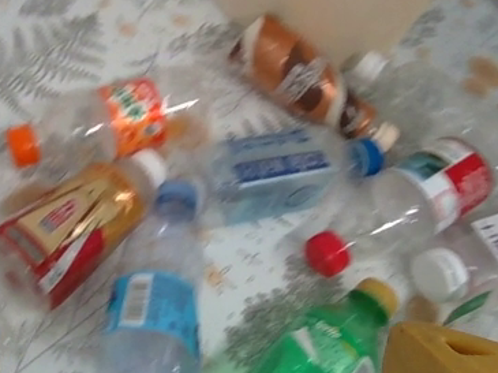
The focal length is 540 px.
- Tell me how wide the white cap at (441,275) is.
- 3.9 centimetres
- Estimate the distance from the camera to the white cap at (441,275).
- 39.1 centimetres
